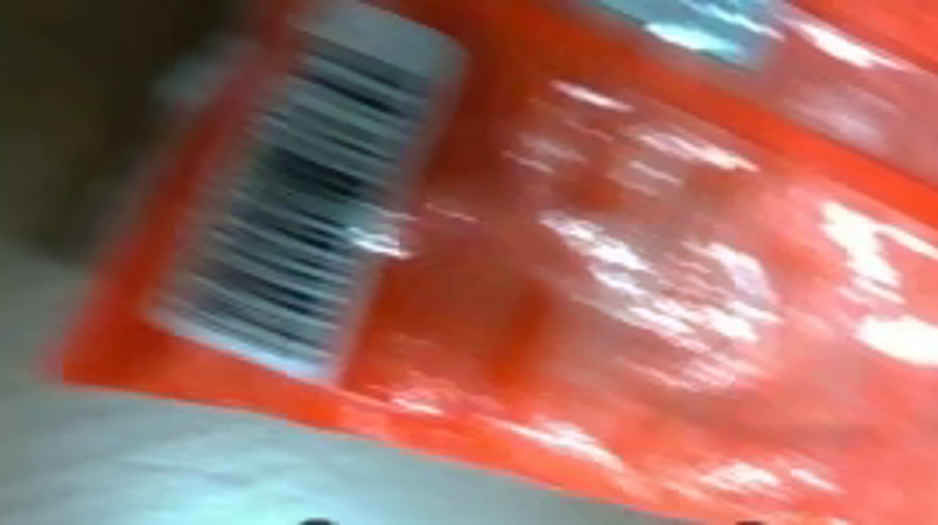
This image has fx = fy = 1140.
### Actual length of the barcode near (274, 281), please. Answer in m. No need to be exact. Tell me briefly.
It measures roughly 0.04 m.

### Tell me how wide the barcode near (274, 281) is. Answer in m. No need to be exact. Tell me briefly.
Around 0.02 m across.

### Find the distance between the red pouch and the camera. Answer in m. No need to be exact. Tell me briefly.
Approximately 0.13 m.

